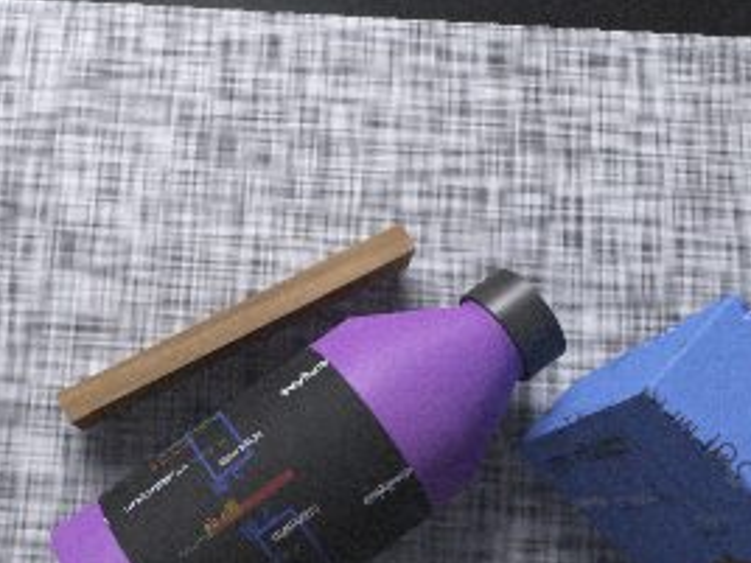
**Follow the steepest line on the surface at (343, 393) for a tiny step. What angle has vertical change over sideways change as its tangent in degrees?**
21°

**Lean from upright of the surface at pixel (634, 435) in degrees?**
0°

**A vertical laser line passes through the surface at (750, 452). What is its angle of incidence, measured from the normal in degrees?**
0°

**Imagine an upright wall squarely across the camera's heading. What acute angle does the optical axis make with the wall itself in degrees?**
16°

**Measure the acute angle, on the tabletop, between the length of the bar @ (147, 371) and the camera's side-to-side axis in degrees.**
29°

